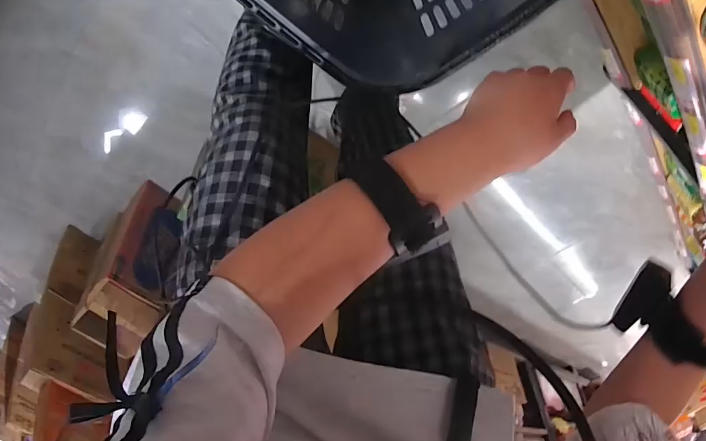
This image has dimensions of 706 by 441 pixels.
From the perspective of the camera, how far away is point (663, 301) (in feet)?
0.958

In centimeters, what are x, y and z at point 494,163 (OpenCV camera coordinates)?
(8.7, -3.6, 25.5)

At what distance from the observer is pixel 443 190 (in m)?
0.248

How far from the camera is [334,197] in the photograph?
0.252 m

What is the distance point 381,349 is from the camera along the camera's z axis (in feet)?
1.466

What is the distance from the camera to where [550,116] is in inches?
10.66

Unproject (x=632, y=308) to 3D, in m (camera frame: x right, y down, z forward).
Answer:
(0.232, 0.083, 0.306)

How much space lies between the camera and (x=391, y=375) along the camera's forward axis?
0.371 metres

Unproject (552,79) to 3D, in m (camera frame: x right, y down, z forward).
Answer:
(0.144, -0.105, 0.279)

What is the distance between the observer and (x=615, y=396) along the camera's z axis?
0.293 meters

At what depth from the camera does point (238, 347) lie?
212 mm

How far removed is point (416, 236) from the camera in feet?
0.850
